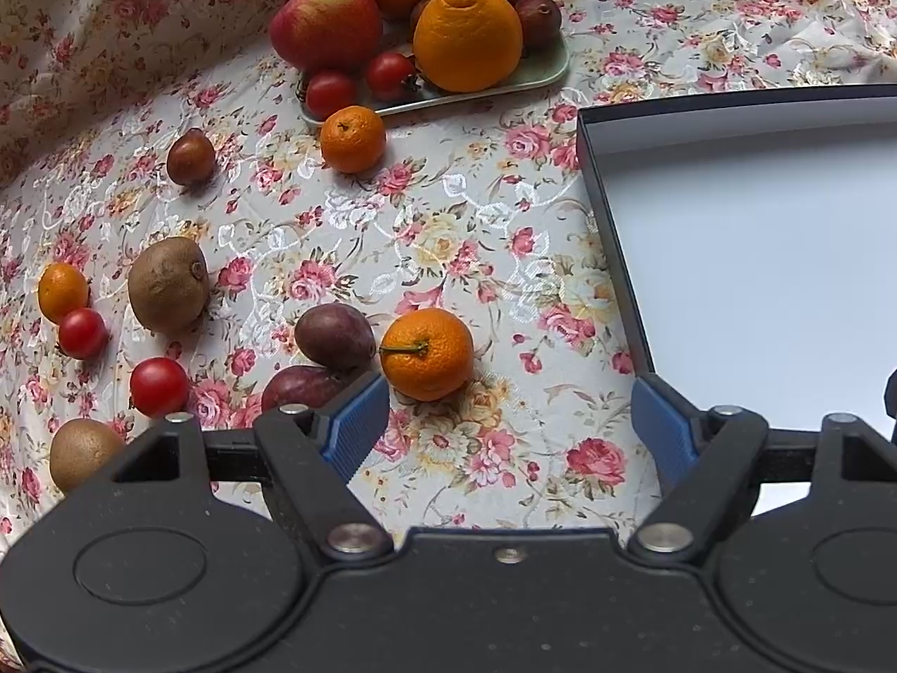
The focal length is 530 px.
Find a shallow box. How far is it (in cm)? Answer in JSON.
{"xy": [795, 247], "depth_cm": 27.0}
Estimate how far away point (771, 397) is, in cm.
23.7
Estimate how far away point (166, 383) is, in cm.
23.6
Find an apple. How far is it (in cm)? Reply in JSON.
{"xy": [329, 24], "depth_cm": 29.7}
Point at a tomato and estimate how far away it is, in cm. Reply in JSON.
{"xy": [160, 384], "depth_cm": 23.3}
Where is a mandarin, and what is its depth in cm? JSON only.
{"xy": [427, 346], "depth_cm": 22.9}
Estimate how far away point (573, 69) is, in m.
0.342
